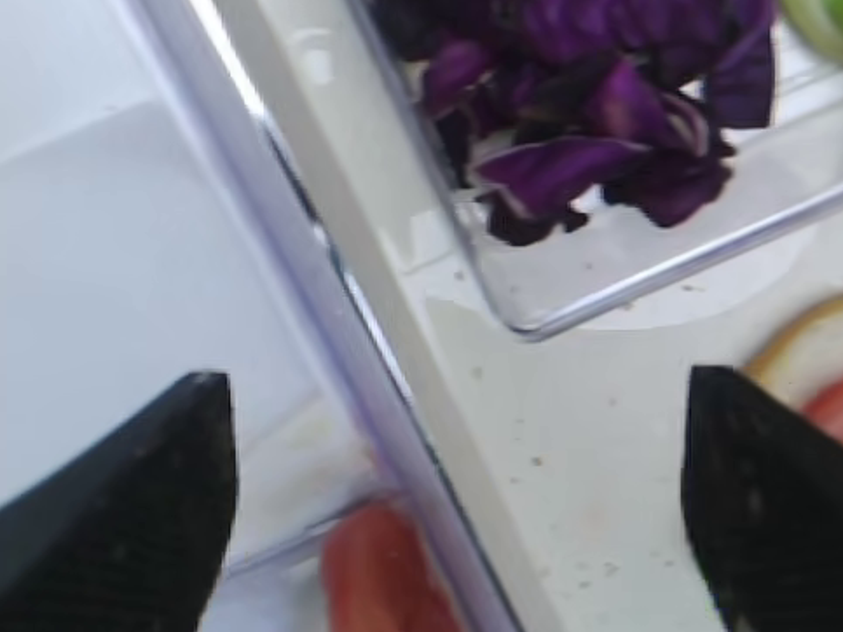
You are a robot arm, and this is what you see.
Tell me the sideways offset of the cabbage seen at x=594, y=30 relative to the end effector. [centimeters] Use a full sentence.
The sideways correction needed to align the end effector with the cabbage seen at x=594, y=30 is 3.1 cm right.

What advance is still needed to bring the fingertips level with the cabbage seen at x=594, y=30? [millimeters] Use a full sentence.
Along the tool axis, the cabbage seen at x=594, y=30 sits beyond the tool tip by 95 mm.

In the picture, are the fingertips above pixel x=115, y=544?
Yes.

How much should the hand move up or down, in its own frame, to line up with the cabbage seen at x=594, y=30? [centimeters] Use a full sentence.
The up/down move of the end effector in its own frame that lines it up with the cabbage seen at x=594, y=30 is 4.2 cm up.

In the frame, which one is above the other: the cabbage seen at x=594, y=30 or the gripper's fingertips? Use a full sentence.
The cabbage seen at x=594, y=30 appears above the gripper's fingertips in the frame.

